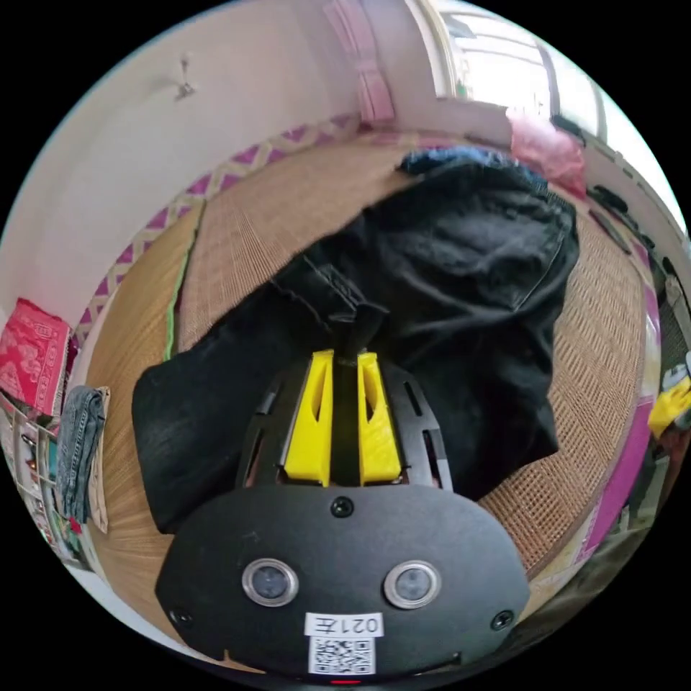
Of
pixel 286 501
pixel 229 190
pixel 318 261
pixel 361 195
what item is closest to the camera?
pixel 286 501

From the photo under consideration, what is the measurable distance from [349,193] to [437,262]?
36.8cm

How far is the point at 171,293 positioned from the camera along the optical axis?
400 mm

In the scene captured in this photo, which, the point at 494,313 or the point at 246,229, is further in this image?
the point at 246,229

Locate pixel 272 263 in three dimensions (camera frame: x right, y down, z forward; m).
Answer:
(-0.135, -0.160, 0.330)

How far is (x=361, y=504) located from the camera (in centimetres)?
4.7

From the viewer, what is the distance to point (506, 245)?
0.186 meters

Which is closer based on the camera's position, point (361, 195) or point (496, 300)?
point (496, 300)

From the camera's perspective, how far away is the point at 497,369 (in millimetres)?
143

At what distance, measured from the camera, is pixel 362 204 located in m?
0.366

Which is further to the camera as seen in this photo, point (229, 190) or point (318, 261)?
point (229, 190)

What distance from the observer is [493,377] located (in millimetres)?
141

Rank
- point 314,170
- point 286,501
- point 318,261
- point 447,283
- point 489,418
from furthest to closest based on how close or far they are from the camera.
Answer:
point 314,170
point 318,261
point 447,283
point 489,418
point 286,501

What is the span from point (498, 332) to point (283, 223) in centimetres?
48.3

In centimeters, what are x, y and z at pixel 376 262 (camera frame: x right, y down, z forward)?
(3.7, -11.2, 23.6)

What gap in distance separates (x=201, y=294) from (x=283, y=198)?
424mm

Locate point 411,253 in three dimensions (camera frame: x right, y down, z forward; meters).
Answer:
(0.080, -0.123, 0.228)

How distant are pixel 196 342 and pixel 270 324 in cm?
15.1

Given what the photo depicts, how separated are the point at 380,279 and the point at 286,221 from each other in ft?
1.153

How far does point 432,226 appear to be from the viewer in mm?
237

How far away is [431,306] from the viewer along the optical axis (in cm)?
18.6

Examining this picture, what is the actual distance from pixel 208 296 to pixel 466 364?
1.428 feet

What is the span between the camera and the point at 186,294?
37.0cm
